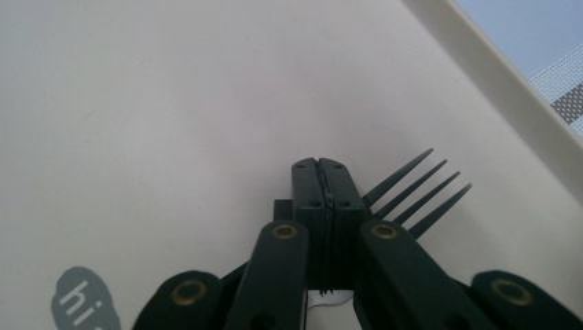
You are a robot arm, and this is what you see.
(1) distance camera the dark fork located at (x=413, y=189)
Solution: 12.0 cm.
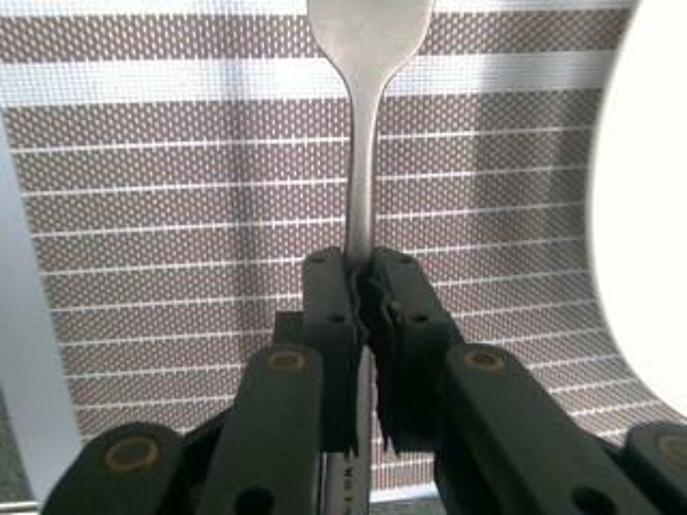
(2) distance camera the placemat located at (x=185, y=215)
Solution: 14.6 cm.
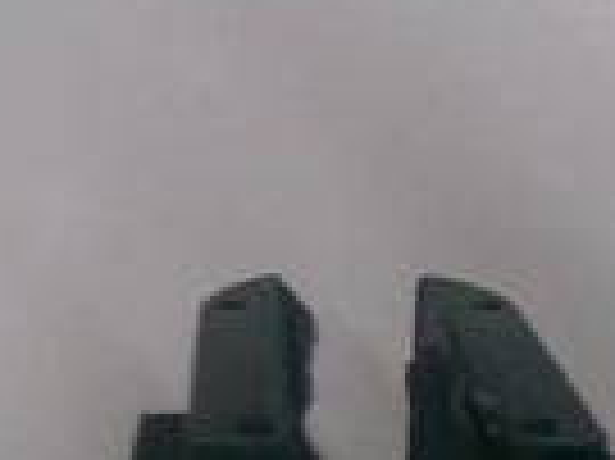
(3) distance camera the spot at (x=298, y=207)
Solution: 14.8 cm.
